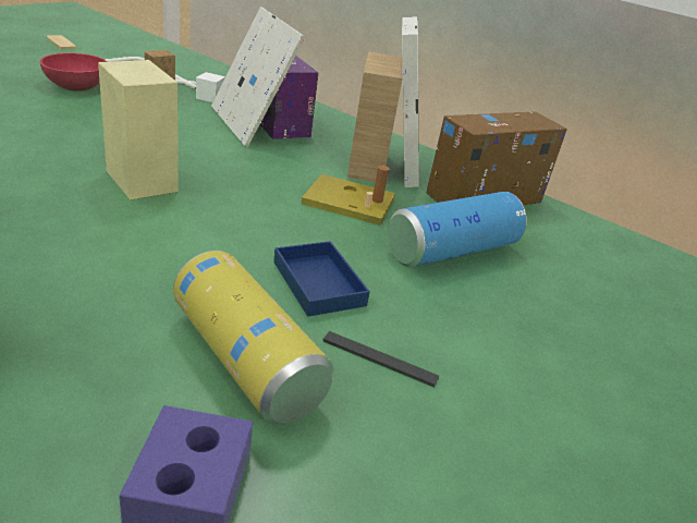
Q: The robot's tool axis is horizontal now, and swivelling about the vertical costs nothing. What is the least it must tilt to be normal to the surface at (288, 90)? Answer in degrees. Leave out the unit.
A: 0
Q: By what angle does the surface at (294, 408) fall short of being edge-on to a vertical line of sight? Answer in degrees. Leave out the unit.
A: 0
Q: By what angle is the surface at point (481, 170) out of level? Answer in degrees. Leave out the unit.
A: 90
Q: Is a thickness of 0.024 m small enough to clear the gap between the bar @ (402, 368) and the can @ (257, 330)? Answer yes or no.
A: Yes
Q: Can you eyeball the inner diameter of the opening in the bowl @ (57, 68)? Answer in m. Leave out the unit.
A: 0.077
